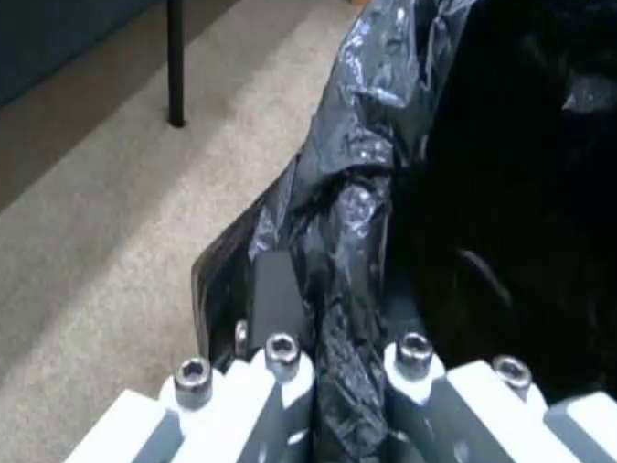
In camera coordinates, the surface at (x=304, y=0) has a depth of 111 centimetres.
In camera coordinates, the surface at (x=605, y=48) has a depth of 18 centimetres.
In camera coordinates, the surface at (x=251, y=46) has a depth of 93 centimetres.
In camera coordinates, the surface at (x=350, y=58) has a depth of 13 centimetres.
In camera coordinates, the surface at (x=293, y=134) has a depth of 78 centimetres.
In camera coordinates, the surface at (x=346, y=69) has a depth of 13 centimetres.
